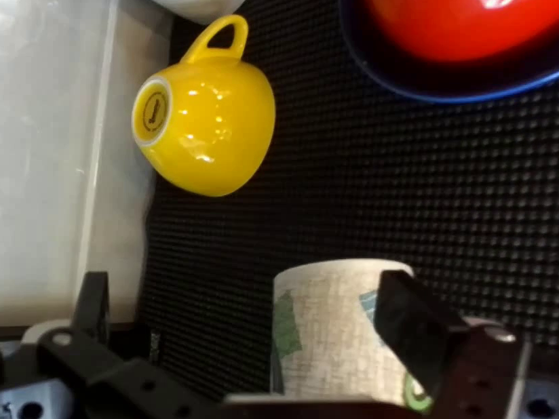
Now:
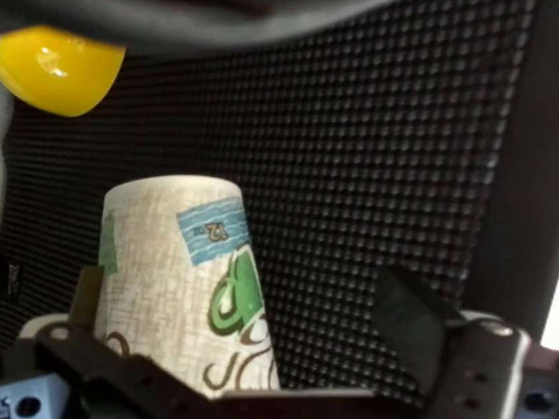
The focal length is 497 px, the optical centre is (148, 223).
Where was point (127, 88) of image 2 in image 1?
[275, 171]
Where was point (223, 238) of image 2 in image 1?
hidden
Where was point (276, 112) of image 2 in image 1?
[443, 196]
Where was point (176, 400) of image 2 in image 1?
on the gripper
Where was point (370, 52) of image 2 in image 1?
[547, 140]
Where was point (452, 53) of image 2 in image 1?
out of view
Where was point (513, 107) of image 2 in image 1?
out of view
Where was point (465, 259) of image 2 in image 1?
out of view
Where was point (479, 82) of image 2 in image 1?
out of view
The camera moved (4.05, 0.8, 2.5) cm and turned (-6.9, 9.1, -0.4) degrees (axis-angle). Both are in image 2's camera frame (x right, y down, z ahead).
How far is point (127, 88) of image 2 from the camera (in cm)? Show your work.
Same point in image 1: (275, 171)
Lens distortion: small
Without the rotation = (275, 171) rotated by (6.9, -9.1, 0.4) degrees = (196, 112)
Shift in x = 196 - 127 = 69 px
Pixels from centre = 196 - 148 = 48 px
Depth = (focal length × move right - pixels from centre × move ahead) / shift = (497 × 4.05 - 48 × 2.5) / 69 = (2012.85 - 120) / 69 = 1892.85 / 69 = 27.4 cm
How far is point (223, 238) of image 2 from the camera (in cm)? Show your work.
Same point in image 1: hidden, so can't triangulate
Estimated depth ≈ 18.8 cm
